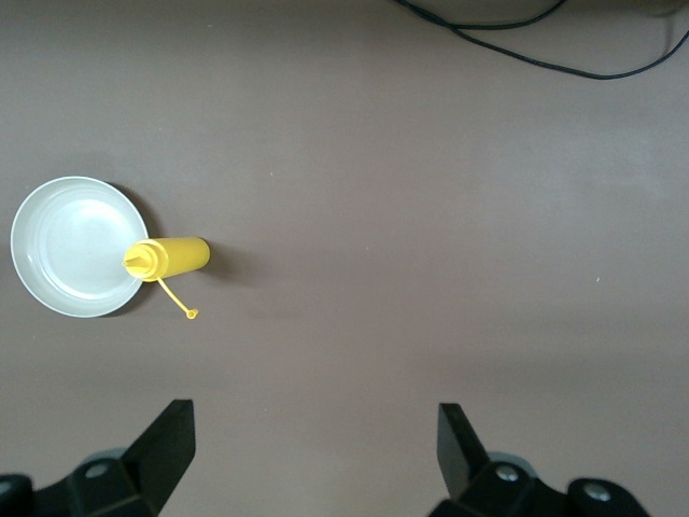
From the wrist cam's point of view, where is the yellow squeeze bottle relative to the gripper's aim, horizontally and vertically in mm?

Slide 195 mm left and 28 mm up.

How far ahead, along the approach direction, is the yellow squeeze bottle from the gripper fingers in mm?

It's 292 mm.

